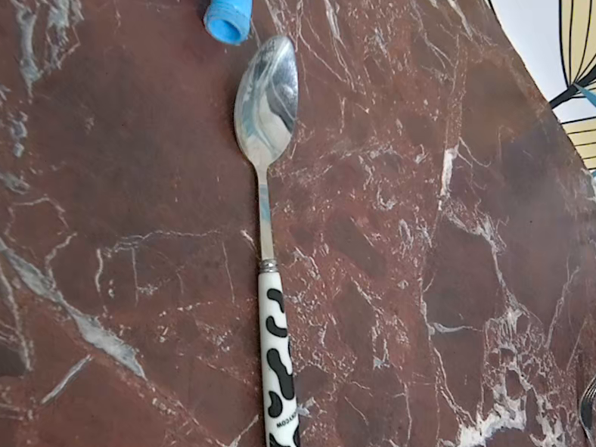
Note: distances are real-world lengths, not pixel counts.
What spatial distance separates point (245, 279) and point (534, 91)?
373 mm

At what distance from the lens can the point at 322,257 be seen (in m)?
0.267

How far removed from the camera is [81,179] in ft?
0.586

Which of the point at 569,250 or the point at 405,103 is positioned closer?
the point at 405,103

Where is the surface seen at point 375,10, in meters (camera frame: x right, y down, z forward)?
(0.044, -0.120, 0.335)

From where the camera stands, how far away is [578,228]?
0.525 metres

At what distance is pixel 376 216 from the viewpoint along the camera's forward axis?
0.303 meters

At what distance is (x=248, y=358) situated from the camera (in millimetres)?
221

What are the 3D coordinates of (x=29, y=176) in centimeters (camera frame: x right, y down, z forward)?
(-9.3, -1.5, 16.5)

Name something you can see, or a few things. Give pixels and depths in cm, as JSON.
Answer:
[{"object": "cow-patterned spoon", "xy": [280, 366], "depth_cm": 21.8}]

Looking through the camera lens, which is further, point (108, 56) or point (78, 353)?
point (108, 56)

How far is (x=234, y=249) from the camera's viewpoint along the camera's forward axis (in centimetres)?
22.5

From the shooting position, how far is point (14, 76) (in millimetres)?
167

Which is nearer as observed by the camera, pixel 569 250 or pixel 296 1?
pixel 296 1

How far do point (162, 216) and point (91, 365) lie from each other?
62 mm

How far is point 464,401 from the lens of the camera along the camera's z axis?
34.1 centimetres

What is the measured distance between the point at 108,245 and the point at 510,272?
324 mm

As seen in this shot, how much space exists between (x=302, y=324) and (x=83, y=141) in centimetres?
12.9
